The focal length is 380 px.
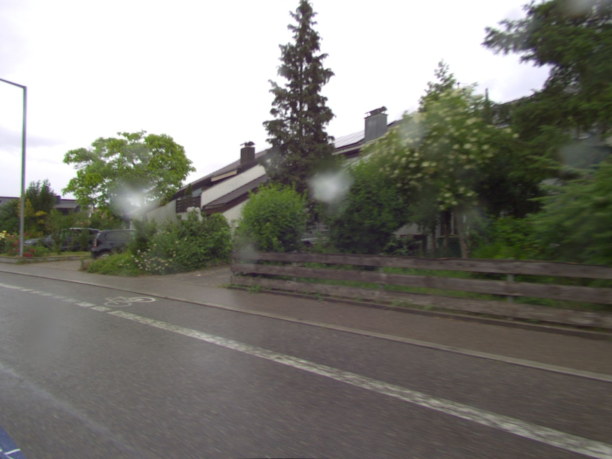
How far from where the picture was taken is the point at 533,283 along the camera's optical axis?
5378 millimetres

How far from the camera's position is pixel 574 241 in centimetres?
651

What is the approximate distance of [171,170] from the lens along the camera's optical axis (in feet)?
70.0

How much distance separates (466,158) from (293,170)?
834cm

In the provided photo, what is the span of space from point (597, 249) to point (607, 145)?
268cm

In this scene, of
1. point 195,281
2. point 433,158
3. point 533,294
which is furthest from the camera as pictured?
point 195,281

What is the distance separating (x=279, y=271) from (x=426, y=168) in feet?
12.6

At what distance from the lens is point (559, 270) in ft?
17.4

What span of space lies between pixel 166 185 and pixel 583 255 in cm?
1898

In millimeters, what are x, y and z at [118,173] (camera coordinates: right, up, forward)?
(-11539, 3385, 22873)

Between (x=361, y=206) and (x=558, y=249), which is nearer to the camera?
(x=558, y=249)

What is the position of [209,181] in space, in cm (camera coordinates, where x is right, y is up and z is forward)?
(-719, 349, 2802)

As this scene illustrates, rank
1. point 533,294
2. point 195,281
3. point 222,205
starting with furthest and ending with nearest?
point 222,205
point 195,281
point 533,294

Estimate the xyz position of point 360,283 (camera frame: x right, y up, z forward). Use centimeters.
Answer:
(101, -99, 728)

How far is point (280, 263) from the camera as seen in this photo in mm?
8302

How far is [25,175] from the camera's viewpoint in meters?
17.4

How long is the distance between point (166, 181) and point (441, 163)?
17.4 meters

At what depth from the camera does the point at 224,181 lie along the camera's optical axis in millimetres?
26725

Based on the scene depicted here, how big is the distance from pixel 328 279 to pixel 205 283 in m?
3.58

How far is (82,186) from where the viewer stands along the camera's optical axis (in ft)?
68.1

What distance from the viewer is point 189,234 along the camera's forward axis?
13.4 m

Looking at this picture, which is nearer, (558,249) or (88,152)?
(558,249)

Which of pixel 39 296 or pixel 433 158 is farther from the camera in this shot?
pixel 39 296
